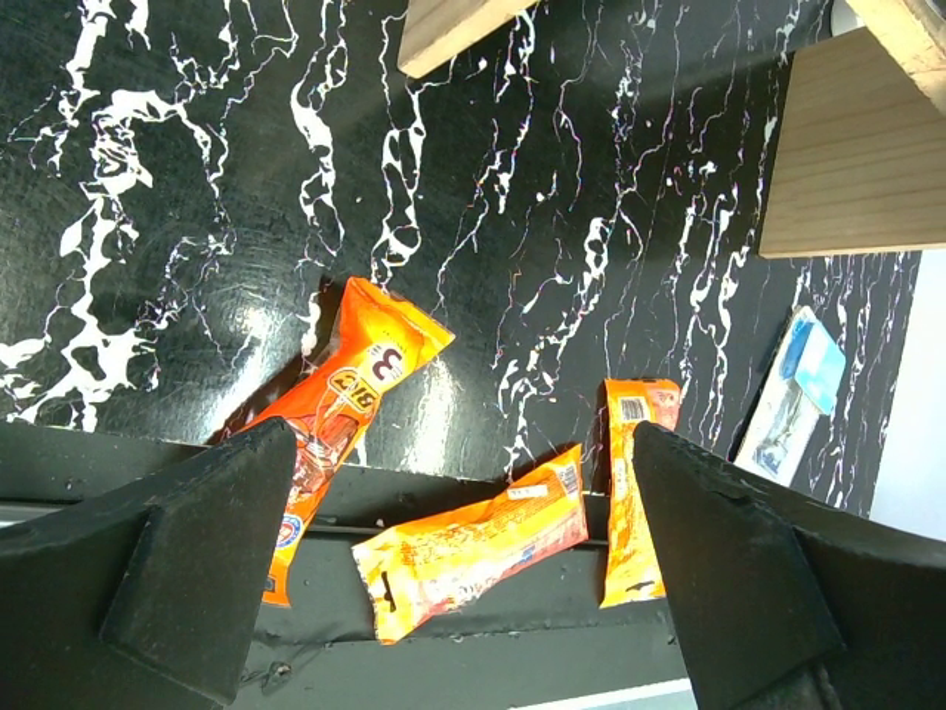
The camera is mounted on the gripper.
What's the approach distance from the fingertips to the orange packet at column 429, row 565? Report lengths in inches. Answer in JSON.
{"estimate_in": 1.9}
What is the lateral distance, with direction, from the gripper tips to the orange packet at column 429, row 565? Report lengths in inches. Answer in JSON. Positive means right.
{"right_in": -1.0}
